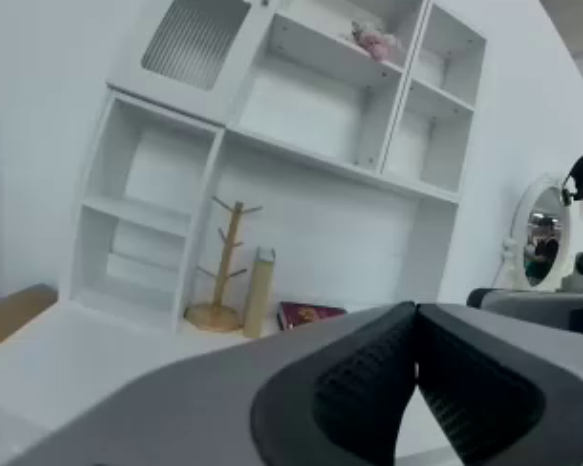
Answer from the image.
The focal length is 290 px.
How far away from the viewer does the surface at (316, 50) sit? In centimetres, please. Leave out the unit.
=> 74.1
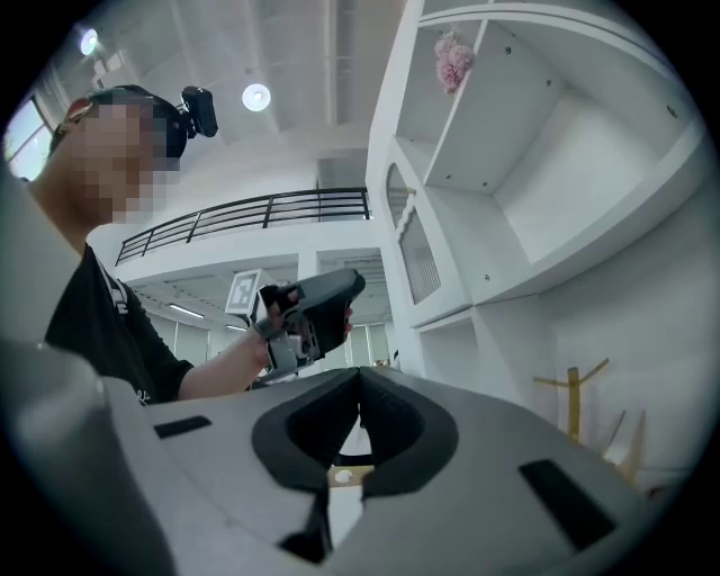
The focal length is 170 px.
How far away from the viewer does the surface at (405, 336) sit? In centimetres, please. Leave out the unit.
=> 134.3
